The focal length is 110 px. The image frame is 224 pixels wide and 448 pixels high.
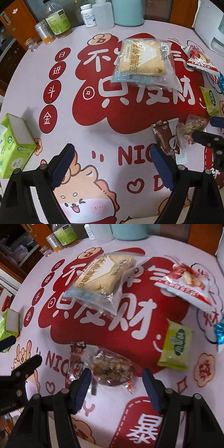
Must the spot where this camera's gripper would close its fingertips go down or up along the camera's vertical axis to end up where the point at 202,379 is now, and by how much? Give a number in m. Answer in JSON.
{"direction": "down", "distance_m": 0.022}

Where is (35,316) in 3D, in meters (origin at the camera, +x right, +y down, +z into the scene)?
(-0.205, -0.055, 0.227)

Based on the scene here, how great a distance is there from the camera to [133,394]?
13.4cm

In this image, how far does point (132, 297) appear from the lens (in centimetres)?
17.2

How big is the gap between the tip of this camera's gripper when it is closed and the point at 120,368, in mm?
6

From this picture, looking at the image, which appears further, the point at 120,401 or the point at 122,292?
the point at 122,292

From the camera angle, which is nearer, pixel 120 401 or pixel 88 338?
pixel 120 401

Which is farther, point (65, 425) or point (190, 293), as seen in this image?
point (190, 293)

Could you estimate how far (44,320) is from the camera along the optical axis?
212 millimetres

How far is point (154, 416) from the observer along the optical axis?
0.383ft

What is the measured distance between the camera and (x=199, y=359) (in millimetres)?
121

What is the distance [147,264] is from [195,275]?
0.367 ft

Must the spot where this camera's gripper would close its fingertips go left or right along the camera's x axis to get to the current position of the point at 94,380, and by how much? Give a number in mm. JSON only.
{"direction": "left", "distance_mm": 34}

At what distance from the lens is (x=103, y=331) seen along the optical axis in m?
0.168

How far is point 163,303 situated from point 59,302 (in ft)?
0.704

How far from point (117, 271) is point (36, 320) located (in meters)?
0.225

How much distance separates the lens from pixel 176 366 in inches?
4.71

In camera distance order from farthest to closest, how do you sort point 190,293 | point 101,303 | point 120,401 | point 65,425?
1. point 101,303
2. point 120,401
3. point 190,293
4. point 65,425

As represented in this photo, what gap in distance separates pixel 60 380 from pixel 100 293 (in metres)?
0.168

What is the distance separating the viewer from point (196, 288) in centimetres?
10.1

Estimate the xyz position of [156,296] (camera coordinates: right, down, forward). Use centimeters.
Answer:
(7.6, -7.0, 16.3)

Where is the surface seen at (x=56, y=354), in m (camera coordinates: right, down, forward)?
(-0.107, 0.033, 0.181)

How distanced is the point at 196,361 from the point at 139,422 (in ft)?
0.430

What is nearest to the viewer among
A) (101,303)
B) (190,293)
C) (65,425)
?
(65,425)

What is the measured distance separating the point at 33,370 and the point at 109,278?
0.177 m

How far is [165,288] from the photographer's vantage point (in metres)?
0.131

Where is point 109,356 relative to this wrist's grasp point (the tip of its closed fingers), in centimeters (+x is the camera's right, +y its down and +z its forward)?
(-1.0, -2.0, 0.3)
